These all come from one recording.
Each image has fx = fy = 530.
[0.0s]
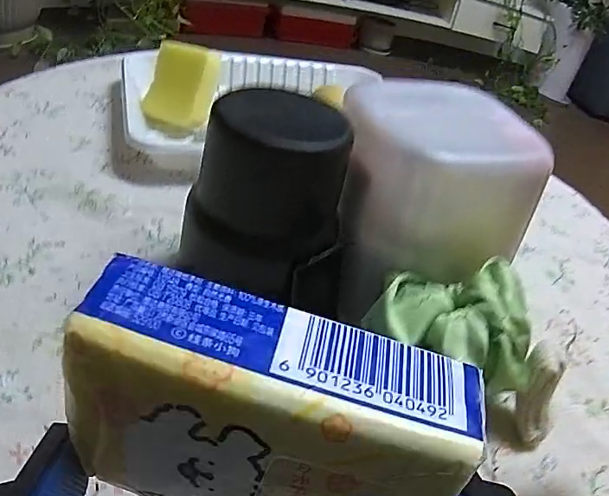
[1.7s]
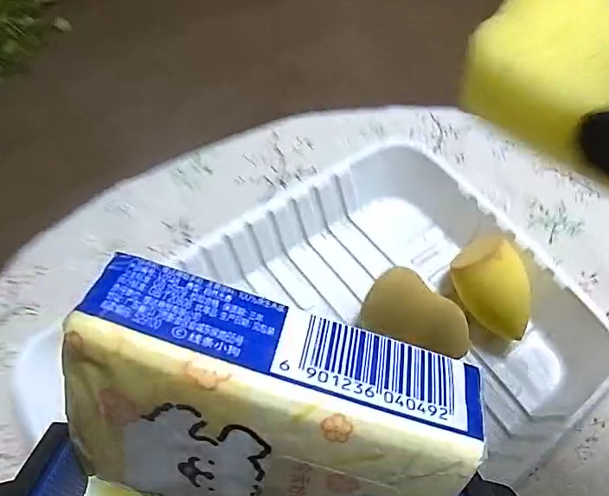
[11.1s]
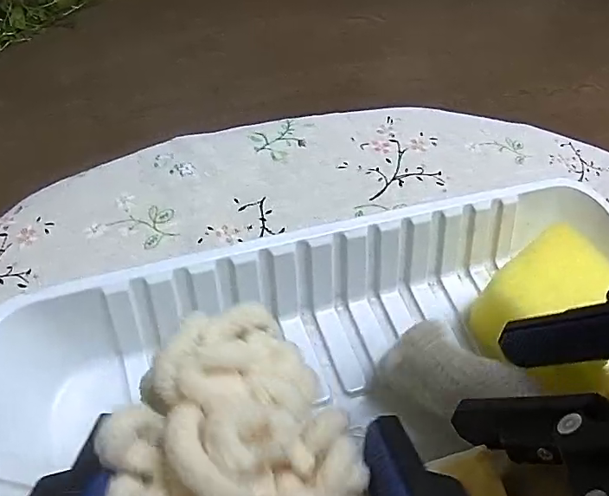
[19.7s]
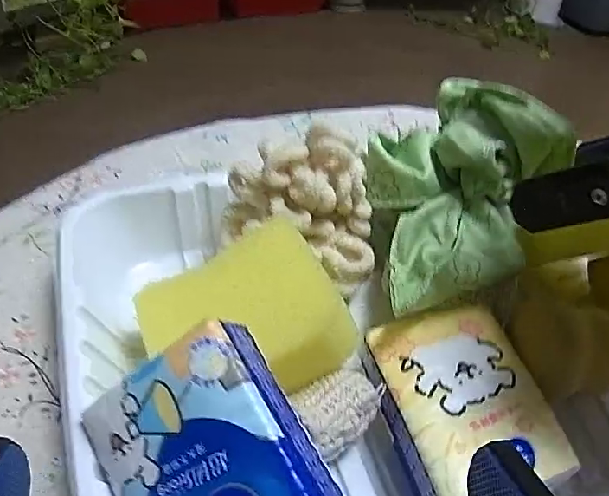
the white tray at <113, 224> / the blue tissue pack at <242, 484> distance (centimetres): 14.1
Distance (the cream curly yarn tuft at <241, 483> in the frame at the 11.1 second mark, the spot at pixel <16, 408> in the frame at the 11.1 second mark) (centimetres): 10.5
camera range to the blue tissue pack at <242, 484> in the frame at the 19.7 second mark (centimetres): 11.5
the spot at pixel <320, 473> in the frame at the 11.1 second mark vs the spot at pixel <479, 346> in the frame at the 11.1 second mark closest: spot at pixel <320, 473> in the frame at the 11.1 second mark
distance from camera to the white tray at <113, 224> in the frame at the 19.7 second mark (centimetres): 21.9
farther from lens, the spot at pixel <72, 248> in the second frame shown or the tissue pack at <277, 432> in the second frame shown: spot at pixel <72, 248> in the second frame shown
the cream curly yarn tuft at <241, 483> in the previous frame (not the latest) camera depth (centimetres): 9.0
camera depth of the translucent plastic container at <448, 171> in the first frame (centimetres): 24.0
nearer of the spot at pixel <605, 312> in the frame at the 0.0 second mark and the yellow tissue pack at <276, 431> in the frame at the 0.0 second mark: yellow tissue pack at <276, 431> in the frame at the 0.0 second mark
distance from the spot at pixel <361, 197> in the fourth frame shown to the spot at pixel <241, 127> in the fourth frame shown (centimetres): 13.3
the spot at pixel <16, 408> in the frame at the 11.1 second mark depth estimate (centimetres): 15.2
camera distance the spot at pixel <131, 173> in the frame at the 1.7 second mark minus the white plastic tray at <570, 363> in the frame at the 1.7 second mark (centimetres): 75.2
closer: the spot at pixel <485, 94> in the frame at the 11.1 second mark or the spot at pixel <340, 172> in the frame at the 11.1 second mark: spot at pixel <340, 172> in the frame at the 11.1 second mark
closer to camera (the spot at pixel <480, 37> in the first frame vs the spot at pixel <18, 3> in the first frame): spot at pixel <18, 3> in the first frame
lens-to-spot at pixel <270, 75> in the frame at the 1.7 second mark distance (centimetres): 117.6
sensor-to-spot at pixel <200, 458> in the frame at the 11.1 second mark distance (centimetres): 9.0
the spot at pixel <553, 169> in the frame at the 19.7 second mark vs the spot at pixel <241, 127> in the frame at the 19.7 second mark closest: spot at pixel <553, 169> in the frame at the 19.7 second mark
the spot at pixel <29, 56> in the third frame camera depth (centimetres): 111.3
